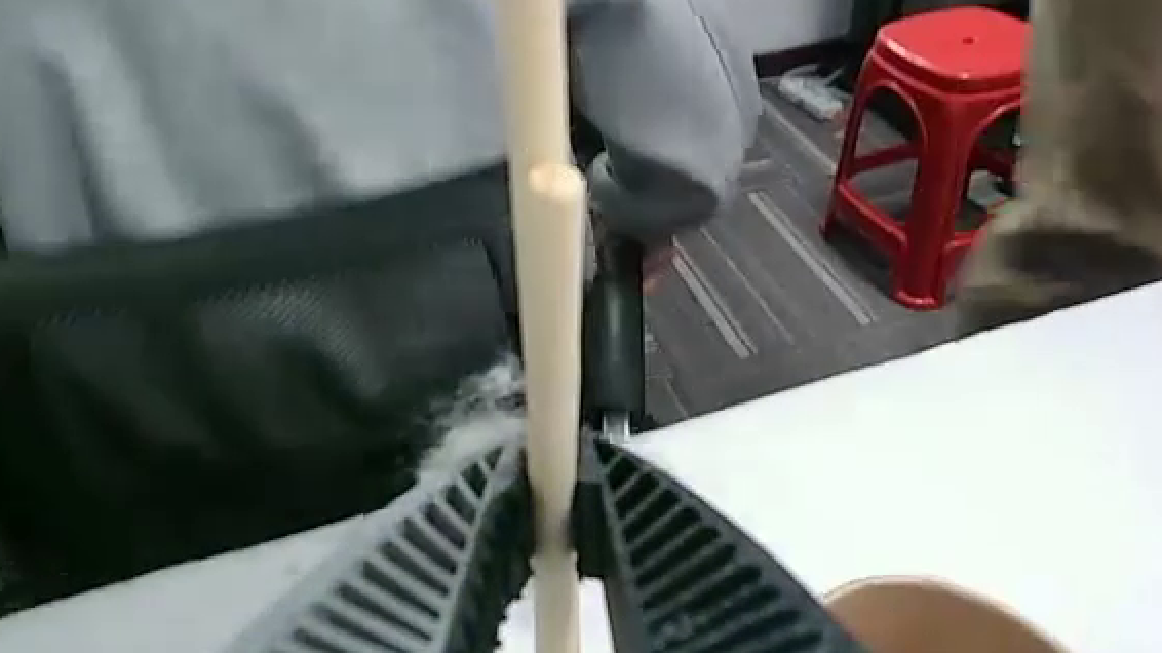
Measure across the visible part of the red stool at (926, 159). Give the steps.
Real size ≈ 58.9 cm
Edges: (895, 298), (961, 10)
Apparent size = √((961 - 895)² + (298 - 10)²) = 295 px
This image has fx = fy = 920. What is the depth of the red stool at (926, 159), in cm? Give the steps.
Depth = focal length × real size / apparent size = 920 × 58.9 / 295 = 183.7 cm
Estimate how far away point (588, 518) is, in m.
0.12
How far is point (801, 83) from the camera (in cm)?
266.0
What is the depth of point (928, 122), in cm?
167.0
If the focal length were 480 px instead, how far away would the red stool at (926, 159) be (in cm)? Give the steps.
Depth = focal length × real size / apparent size = 480 × 58.9 / 295 = 95.8 cm
